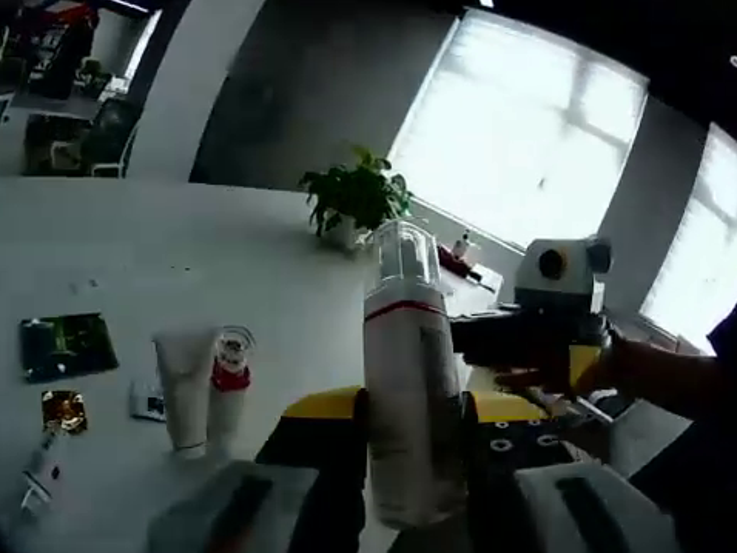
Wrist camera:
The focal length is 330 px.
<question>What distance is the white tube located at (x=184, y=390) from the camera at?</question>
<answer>24 cm</answer>
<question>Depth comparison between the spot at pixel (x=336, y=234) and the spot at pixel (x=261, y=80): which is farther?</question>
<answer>the spot at pixel (x=261, y=80)</answer>
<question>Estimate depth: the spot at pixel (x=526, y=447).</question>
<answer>7 cm</answer>
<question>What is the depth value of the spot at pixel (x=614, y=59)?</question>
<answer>156 cm</answer>
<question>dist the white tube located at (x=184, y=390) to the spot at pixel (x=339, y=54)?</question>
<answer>317 cm</answer>
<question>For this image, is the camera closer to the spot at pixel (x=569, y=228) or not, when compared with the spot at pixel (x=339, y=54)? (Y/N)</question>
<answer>Y</answer>
